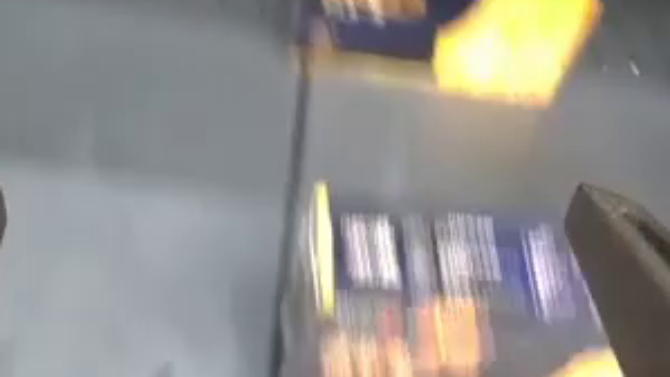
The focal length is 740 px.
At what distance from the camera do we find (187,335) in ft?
1.150

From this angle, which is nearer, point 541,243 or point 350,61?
point 541,243

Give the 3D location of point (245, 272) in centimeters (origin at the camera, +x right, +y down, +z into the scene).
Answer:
(-4.9, 4.4, 38.2)

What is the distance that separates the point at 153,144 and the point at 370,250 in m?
0.191

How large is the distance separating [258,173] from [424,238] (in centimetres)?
16.3

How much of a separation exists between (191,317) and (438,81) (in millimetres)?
253

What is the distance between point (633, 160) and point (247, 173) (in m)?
0.258

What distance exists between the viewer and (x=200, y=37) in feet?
1.638

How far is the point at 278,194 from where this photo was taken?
423 millimetres

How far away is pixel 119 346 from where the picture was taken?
338 millimetres

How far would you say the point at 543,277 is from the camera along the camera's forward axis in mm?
299

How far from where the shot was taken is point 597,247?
0.396 ft

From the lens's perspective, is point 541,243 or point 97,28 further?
point 97,28

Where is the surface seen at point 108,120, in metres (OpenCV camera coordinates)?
(-0.138, -0.041, 0.429)

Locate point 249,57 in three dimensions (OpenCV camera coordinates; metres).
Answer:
(-0.060, -0.088, 0.498)

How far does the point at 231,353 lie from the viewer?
35.0 centimetres

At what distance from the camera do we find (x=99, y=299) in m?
0.351

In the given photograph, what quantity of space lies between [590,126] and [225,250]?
27.7cm

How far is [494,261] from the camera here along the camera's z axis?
0.969ft

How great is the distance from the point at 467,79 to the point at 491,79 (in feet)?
0.057

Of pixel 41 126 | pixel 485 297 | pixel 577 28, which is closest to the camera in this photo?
pixel 485 297

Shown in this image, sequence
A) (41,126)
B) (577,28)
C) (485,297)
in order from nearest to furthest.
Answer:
(485,297) → (41,126) → (577,28)
